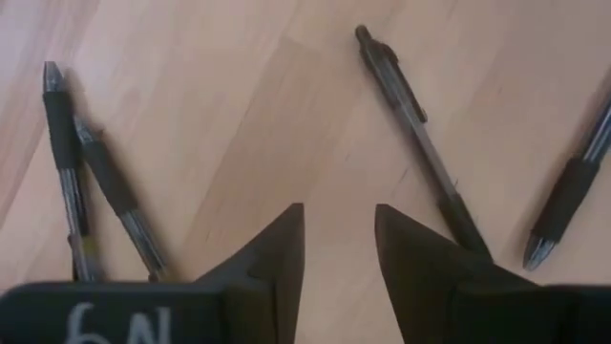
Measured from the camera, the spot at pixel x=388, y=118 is 14.7cm away.
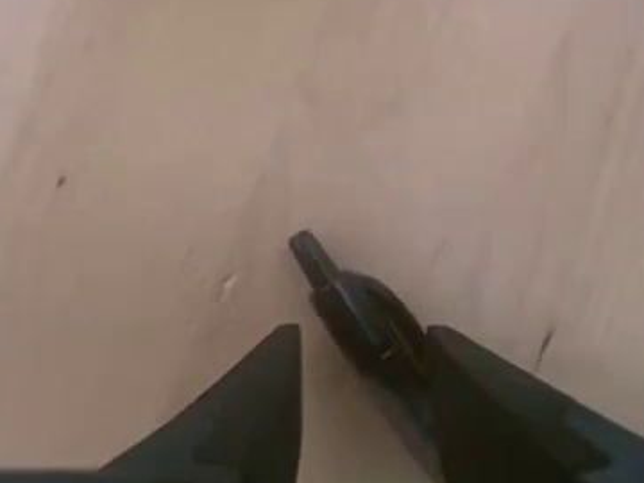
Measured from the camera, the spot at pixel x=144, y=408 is 11.0cm away.
